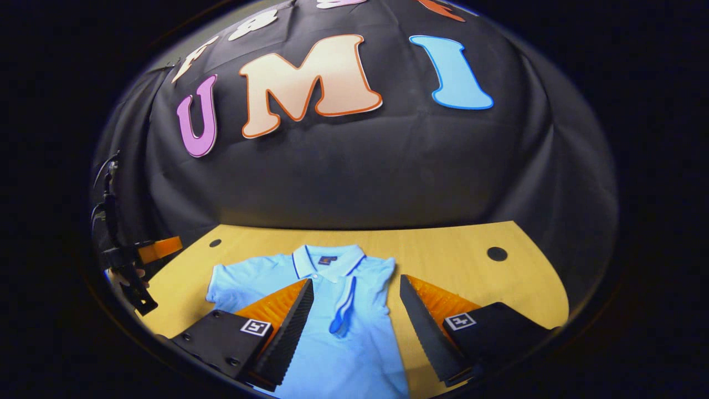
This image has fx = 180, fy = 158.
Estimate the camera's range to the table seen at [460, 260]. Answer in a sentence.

Relative to the camera, the table seen at [460, 260] sits at a depth of 31.1 cm.

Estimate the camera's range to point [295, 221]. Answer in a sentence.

Relative to the camera, point [295, 221] sits at a depth of 49.8 cm.

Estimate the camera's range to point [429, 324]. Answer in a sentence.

Relative to the camera, point [429, 324] sits at a depth of 6.9 cm.

